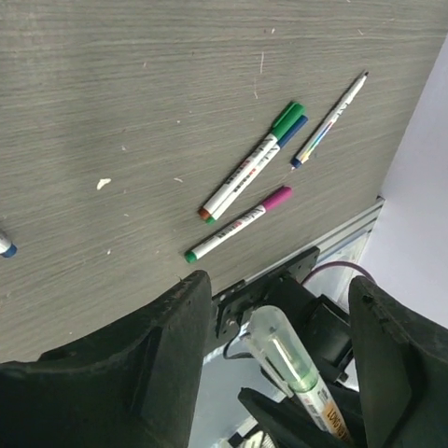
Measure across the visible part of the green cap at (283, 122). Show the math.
Physical size: about 3.7 cm
Endpoints: (273, 134), (299, 105)
Size in the image = sqrt((299 - 273)^2 + (134 - 105)^2) = 39 px
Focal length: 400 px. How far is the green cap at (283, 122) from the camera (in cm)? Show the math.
Depth = focal length * physical size / size in the image = 400 * 3.7 / 39 = 37.9 cm
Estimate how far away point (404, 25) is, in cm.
46.0
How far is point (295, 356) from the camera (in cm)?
13.0
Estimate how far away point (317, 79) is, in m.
0.390
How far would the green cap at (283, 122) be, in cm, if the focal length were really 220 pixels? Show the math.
Depth = focal length * physical size / size in the image = 220 * 3.7 / 39 = 20.9 cm
